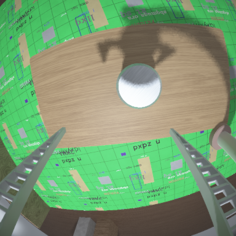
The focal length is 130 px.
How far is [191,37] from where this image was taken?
238mm

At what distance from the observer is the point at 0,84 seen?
0.315 m

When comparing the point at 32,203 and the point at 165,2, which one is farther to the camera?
the point at 32,203

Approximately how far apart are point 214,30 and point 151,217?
7.816 feet

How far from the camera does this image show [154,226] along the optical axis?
1.741m

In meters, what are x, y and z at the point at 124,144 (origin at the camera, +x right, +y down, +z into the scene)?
(0.018, 0.074, 0.349)

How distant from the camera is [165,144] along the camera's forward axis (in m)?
0.341

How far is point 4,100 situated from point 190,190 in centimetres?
83.4

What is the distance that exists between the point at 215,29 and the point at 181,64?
17.9 centimetres

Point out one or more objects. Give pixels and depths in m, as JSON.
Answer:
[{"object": "can", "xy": [139, 86], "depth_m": 0.187}]

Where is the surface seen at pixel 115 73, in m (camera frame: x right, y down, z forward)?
(-0.005, -0.105, 0.288)

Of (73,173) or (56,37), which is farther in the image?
(73,173)

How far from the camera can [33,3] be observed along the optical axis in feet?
0.717

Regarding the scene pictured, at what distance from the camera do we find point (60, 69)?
0.290 m

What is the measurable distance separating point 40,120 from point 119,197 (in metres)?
0.410

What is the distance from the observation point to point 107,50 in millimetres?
270

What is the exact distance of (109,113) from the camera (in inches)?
12.61

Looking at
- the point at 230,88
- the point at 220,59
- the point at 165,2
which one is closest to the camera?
the point at 165,2
